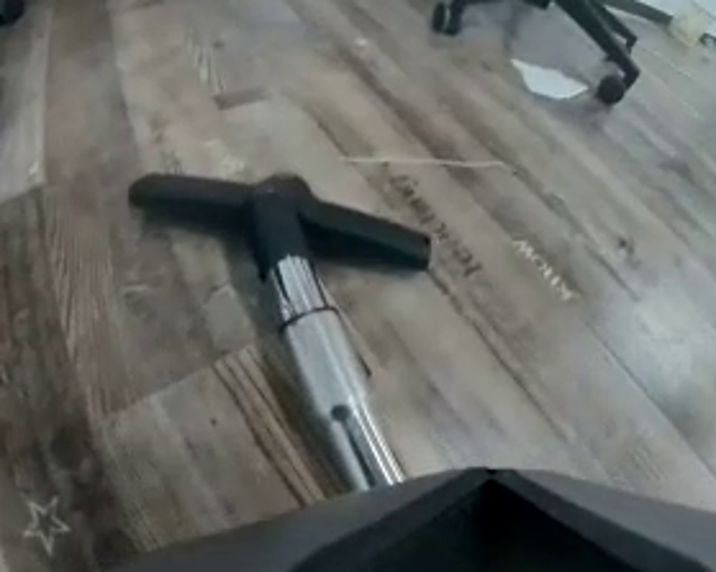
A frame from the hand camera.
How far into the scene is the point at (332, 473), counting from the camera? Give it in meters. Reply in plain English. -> From where the picture was taken, the point at (332, 473) is about 0.256 m away.
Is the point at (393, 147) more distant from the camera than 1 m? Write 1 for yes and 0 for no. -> 0
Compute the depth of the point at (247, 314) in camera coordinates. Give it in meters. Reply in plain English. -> The camera's distance to the point at (247, 314) comes out to 0.315 m.
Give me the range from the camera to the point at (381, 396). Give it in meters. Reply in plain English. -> In camera coordinates, the point at (381, 396) has a depth of 0.285 m.
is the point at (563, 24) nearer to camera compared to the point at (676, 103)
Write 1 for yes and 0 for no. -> 0
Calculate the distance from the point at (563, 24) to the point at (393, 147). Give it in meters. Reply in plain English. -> The 3D distance between the point at (563, 24) and the point at (393, 147) comes to 0.987 m.
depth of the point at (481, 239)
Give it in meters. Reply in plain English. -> The point at (481, 239) is at a depth of 0.381 m.
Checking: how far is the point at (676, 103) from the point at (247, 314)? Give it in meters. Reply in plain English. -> The point at (247, 314) lies at a distance from the point at (676, 103) of about 1.219 m.
